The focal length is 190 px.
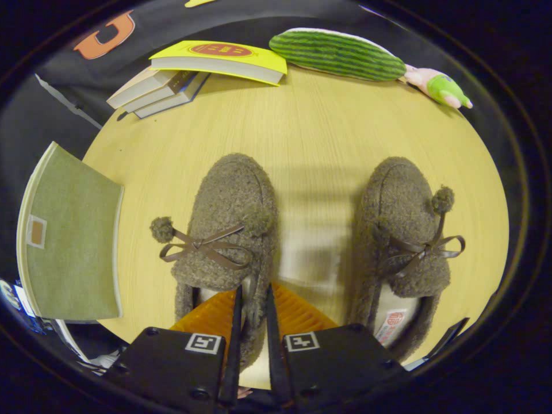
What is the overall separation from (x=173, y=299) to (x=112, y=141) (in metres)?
0.511

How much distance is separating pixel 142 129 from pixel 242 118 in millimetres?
264

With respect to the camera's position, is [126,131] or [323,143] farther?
[126,131]

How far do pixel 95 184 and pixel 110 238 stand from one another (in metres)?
0.102

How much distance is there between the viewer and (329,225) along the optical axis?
0.187 metres

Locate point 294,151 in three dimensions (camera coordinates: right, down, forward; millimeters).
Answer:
(24, -81, 230)

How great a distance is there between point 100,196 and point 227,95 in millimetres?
321

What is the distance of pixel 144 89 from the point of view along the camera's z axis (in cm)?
23.9

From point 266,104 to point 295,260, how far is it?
0.921 feet

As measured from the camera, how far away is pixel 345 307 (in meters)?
0.151

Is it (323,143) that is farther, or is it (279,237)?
(323,143)

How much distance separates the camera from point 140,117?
33.8cm

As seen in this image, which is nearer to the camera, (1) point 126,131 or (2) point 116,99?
(2) point 116,99

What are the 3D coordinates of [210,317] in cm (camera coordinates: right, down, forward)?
(-3.4, 7.0, 8.2)

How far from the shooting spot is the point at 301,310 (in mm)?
95

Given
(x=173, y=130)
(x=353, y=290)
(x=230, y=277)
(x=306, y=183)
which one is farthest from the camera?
(x=173, y=130)

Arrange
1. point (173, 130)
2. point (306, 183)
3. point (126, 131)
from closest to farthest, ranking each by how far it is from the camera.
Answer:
point (306, 183) < point (173, 130) < point (126, 131)

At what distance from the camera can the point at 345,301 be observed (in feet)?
0.506

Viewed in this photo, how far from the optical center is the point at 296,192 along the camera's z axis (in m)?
0.207

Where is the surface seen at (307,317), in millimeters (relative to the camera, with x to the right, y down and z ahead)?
(20, 70, 87)

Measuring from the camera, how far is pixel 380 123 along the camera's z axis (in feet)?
0.768

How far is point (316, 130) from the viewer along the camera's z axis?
0.240 metres

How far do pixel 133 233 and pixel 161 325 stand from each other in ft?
0.521
